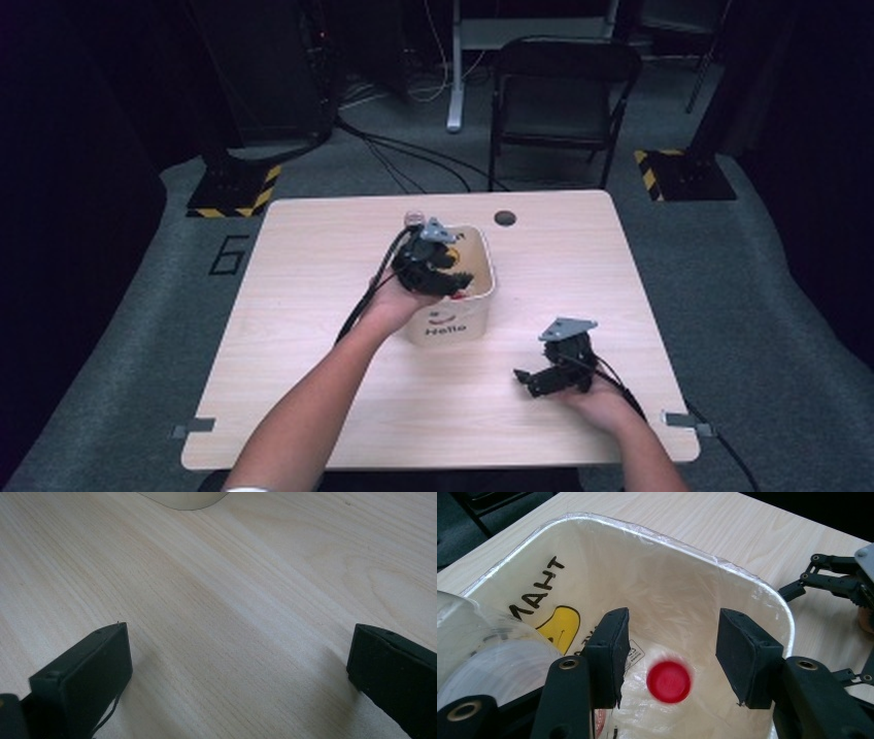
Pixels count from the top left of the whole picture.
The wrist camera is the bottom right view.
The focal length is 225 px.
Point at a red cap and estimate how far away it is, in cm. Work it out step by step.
Position in the image: (669, 681)
Endpoints: (646, 681), (692, 681)
Size in pixels = 692 - 646 = 46 px
Actual size ≈ 4.6 cm
Depth = focal length · actual size / size in pixels = 225 · 4.6 / 46 = 22.5 cm
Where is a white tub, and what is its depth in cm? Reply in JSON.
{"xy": [767, 589], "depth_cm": 11.6}
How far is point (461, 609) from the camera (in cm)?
11.2
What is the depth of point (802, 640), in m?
0.26
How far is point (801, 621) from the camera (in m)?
0.27
